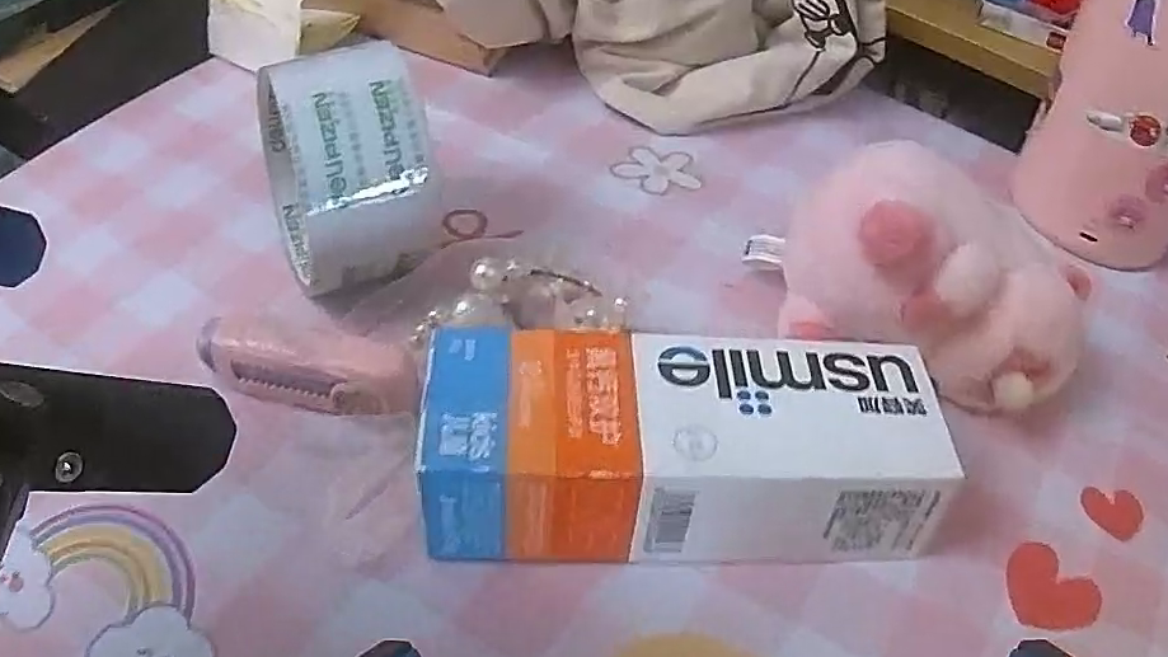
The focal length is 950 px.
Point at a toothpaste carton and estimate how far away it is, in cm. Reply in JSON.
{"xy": [553, 442], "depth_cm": 23.8}
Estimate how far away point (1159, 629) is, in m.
0.28
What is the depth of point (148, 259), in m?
0.32
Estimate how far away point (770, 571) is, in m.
0.27
